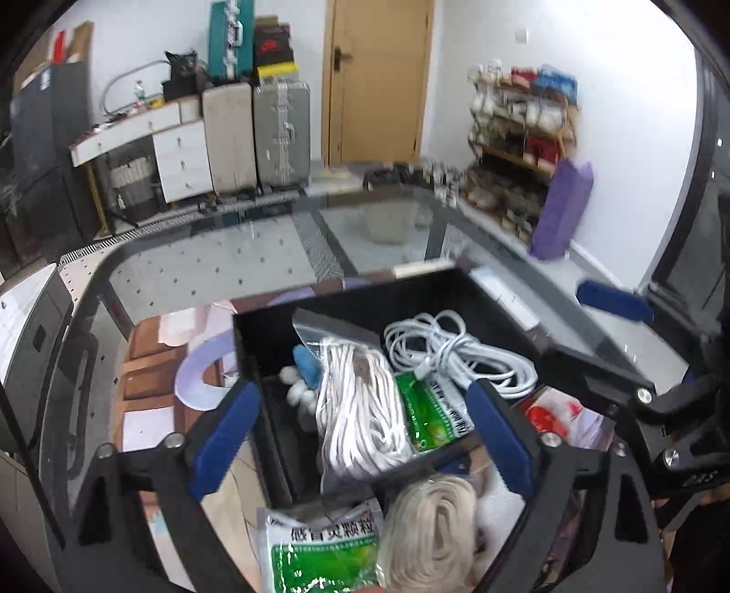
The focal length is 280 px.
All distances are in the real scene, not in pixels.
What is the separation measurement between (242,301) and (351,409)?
0.194 m

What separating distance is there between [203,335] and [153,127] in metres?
1.722

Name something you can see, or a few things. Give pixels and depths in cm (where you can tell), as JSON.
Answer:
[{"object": "black box", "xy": [274, 333], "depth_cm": 18.4}, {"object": "green-and-white sachet", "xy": [319, 547]}, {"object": "patterned mat", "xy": [151, 365], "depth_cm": 20.3}]

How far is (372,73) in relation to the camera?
5.540 feet

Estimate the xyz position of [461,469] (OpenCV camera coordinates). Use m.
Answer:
(0.069, 0.117, 0.163)

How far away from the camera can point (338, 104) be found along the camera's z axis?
1808mm

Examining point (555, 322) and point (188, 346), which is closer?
point (188, 346)

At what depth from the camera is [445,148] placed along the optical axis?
204.5 centimetres

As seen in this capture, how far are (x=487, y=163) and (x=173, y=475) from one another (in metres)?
1.919

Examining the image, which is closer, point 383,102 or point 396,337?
point 396,337

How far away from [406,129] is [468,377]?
8.403 feet

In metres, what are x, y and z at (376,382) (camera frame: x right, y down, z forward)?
(0.009, 0.050, 0.172)

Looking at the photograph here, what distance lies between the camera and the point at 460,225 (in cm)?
49.5

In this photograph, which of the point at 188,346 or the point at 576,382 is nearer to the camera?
the point at 576,382

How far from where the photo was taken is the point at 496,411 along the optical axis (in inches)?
3.18

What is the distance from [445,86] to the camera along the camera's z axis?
1745 mm

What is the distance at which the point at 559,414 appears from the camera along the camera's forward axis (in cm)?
17.0

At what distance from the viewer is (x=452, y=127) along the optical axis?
1.882m
